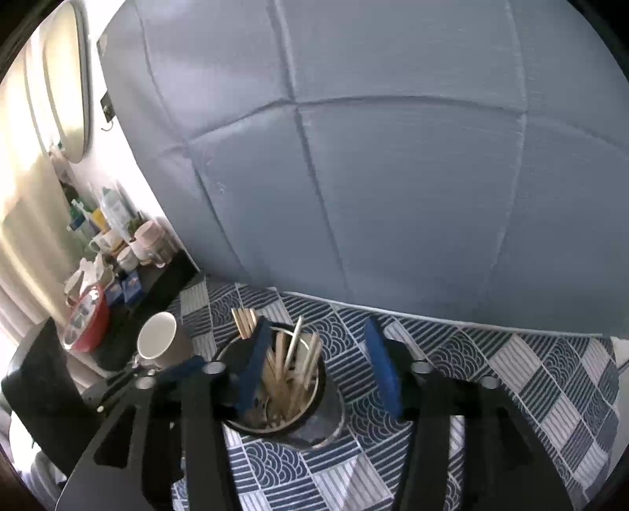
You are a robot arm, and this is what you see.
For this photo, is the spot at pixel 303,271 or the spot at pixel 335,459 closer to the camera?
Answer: The spot at pixel 335,459
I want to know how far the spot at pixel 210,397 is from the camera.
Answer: Around 6.5 centimeters
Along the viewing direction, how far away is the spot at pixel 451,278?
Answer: Around 26.7 centimeters
